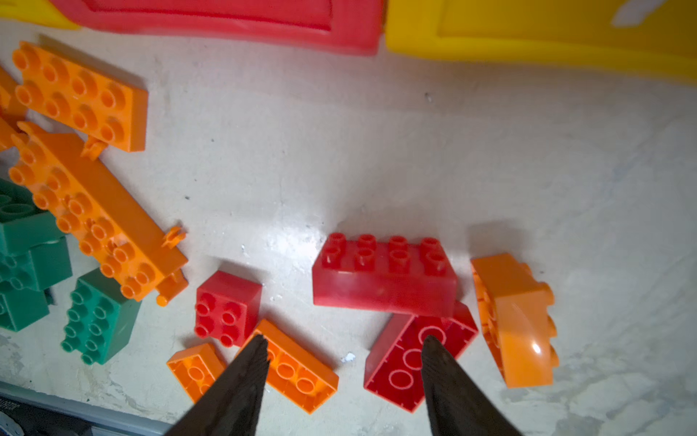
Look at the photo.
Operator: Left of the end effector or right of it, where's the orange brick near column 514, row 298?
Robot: From what I can see, right.
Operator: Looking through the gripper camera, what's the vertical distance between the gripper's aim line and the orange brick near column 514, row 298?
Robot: 1.3 centimetres up relative to the gripper axis.
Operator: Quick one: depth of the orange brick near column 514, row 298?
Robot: Around 10.2 centimetres.
